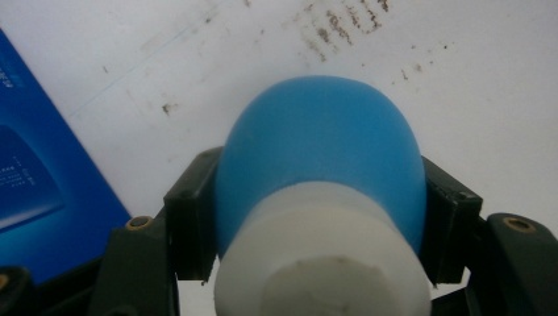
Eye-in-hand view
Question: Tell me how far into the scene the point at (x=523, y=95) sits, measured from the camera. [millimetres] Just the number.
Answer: 202

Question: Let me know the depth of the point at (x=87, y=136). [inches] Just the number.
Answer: 9.6

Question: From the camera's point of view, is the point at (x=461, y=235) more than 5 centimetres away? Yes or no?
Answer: Yes

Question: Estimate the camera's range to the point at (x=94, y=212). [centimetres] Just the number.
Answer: 22.4

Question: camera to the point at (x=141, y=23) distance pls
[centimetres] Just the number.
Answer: 21.8

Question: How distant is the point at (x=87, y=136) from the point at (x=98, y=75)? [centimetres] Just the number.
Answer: 5.3

